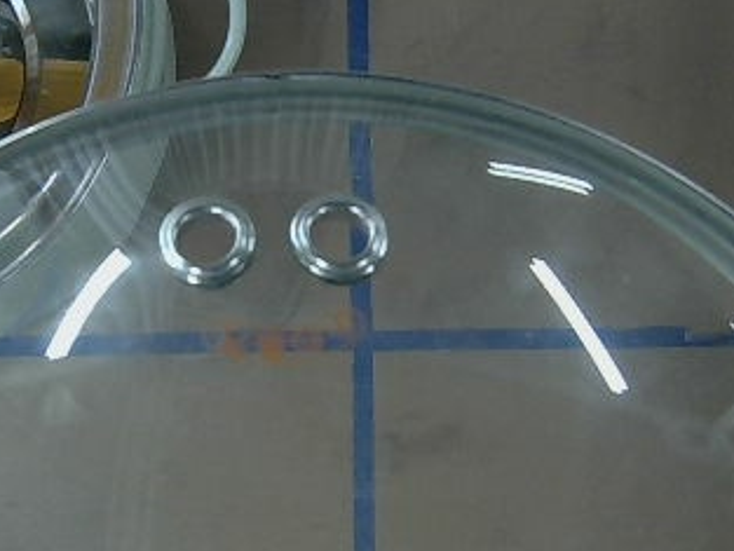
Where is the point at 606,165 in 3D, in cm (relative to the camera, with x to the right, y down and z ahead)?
(4.5, -2.1, 21.4)

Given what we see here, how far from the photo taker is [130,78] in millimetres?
383

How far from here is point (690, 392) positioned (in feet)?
1.608

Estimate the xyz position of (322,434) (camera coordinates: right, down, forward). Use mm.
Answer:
(-20, 73, 490)

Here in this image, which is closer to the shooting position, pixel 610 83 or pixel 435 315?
pixel 435 315

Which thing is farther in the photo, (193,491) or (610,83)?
(610,83)

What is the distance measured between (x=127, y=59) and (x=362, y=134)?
191 millimetres

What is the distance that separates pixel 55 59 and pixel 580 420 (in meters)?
0.279

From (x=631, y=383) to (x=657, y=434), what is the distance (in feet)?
0.083

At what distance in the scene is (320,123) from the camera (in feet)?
0.708

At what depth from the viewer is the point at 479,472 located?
0.495 m

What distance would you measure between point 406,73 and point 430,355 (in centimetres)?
13.4

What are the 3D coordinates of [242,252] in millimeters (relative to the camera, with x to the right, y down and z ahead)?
(-27, -5, 234)

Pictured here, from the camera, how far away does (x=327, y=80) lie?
212 millimetres

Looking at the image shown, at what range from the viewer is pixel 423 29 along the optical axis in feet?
1.718

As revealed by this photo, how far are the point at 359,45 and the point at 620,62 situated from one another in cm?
12.2

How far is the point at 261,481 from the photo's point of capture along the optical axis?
0.484 meters

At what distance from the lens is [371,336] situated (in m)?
0.493

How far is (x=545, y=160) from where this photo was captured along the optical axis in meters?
0.216

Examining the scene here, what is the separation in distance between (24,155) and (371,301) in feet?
0.987
